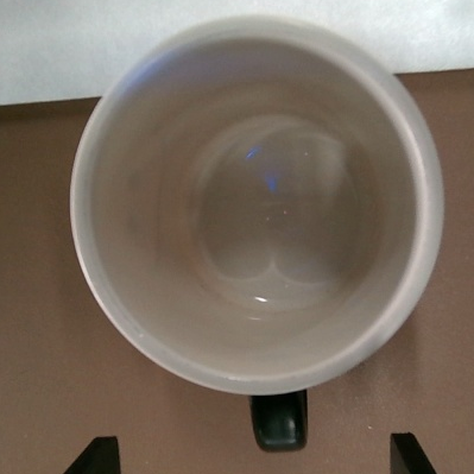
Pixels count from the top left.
1. I want to know how far the cup located at (256, 189) is from the camera.
A) 28.0cm
B) 19.7cm
C) 39.8cm
D) 13.9cm
B
2. Any idea how wide the cup located at (256, 189) is?
A) 9.8cm
B) 5.3cm
A
